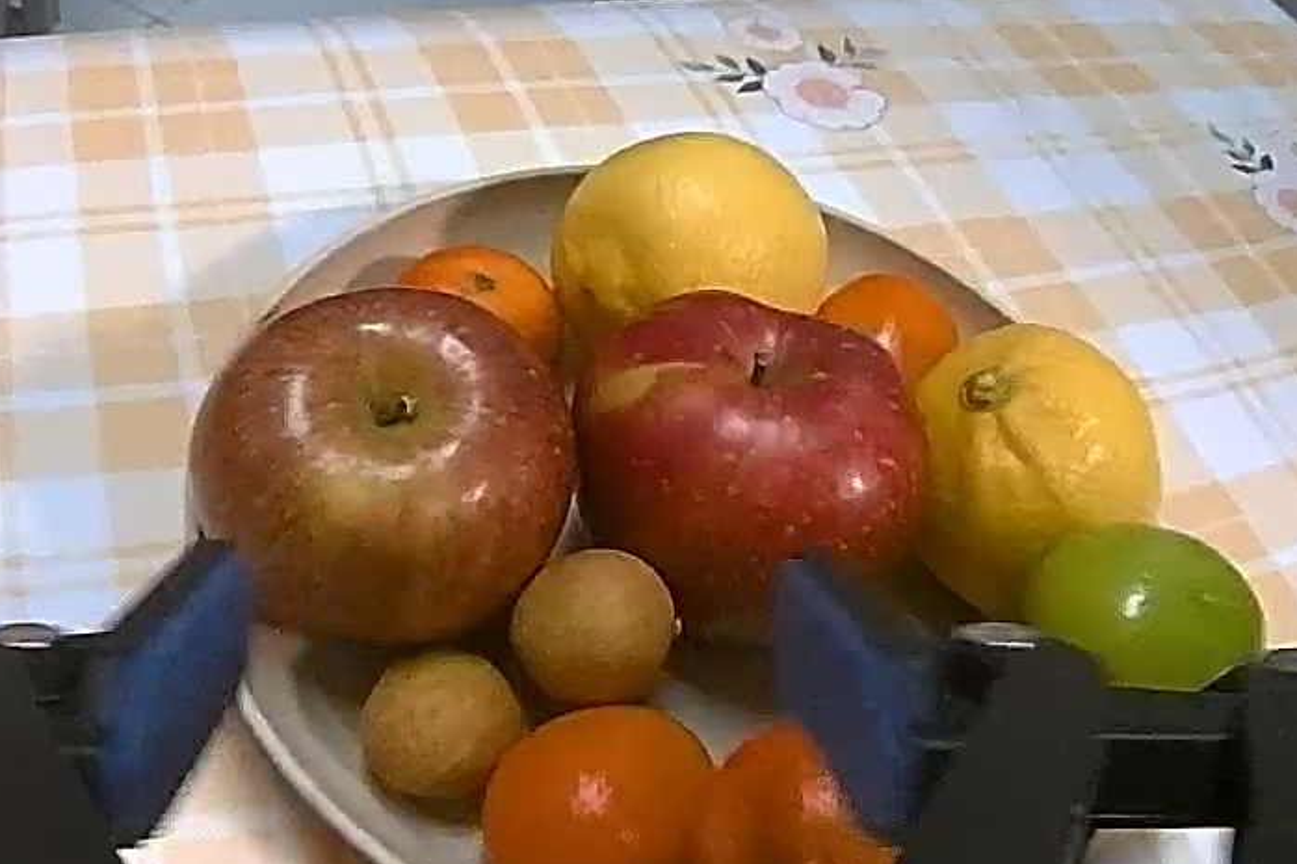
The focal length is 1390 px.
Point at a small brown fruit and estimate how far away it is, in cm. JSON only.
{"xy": [591, 615], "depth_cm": 22.2}
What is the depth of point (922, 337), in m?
0.293
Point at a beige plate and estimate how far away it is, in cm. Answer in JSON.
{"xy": [303, 692], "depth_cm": 22.6}
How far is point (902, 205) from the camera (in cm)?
38.2
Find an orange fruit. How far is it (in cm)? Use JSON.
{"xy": [591, 801], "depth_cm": 20.1}
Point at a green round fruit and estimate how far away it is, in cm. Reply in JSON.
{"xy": [1160, 608], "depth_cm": 20.6}
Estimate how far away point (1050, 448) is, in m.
0.233
